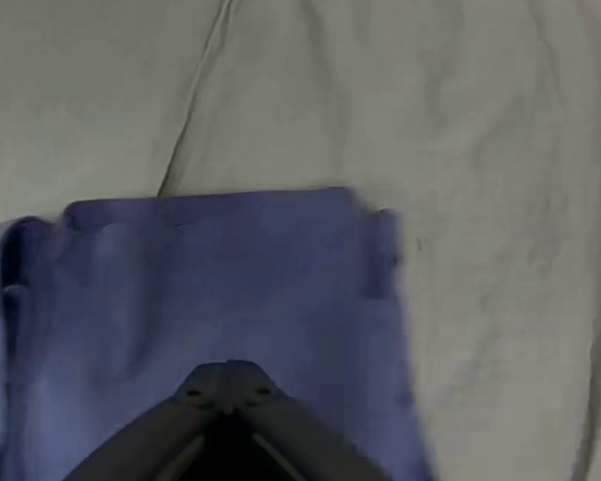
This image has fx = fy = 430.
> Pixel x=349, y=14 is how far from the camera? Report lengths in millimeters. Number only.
256
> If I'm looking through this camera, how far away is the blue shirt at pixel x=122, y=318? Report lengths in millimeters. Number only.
177
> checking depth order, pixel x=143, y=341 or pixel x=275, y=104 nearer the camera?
pixel x=143, y=341
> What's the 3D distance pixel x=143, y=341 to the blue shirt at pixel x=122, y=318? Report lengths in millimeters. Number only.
15
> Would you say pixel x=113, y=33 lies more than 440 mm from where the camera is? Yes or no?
no
